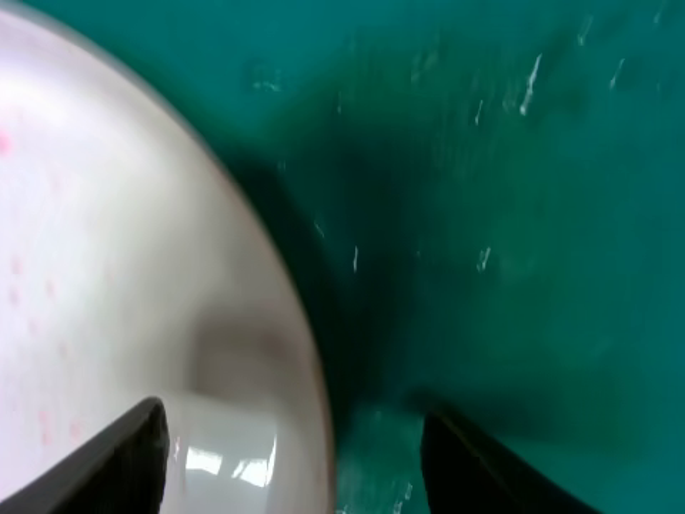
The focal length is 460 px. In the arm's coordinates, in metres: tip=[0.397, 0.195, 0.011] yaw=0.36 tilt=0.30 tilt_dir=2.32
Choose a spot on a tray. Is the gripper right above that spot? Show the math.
Tray: pixel (555, 170)
Spot straight below the gripper: (296, 404)
Offset right in the picture ≈ 0.052 m
Offset up in the picture ≈ 0.052 m
Picture right, in the arm's axes = (cos(yaw), sin(yaw)) = (cos(0.36), sin(0.36)) = (0.936, 0.352)
Picture up, in the arm's axes = (-sin(yaw), cos(yaw)) = (-0.352, 0.936)
Move = offset right · picture right + offset up · picture up = 0.052 · (0.936, 0.352) + 0.052 · (-0.352, 0.936) = (0.030, 0.067) m
New position = tip + move = (0.397, 0.195) + (0.030, 0.067) = (0.427, 0.262) m
Length of the move = √(0.030² + 0.067²) = 0.073 m
Lined up (within 0.02 m)? 0.073 ≥ 0.02, so no
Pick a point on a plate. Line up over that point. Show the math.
Plate: pixel (12, 214)
Spot straight below the gripper: (296, 404)
Offset right in the picture ≈ -0.069 m
Offset up in the picture ≈ 0.042 m
Picture right, in the arm's axes = (cos(yaw), sin(yaw)) = (cos(0.36), sin(0.36)) = (0.936, 0.352)
Picture up, in the arm's axes = (-sin(yaw), cos(yaw)) = (-0.352, 0.936)
Move = offset right · picture right + offset up · picture up = -0.069 · (0.936, 0.352) + 0.042 · (-0.352, 0.936) = (-0.079, 0.015) m
New position = tip + move = (0.397, 0.195) + (-0.079, 0.015) = (0.318, 0.210) m
Length of the move = √((-0.079)² + 0.015²) = 0.080 m
Already lined up (within 0.02 m)? 0.080 ≥ 0.02, so no
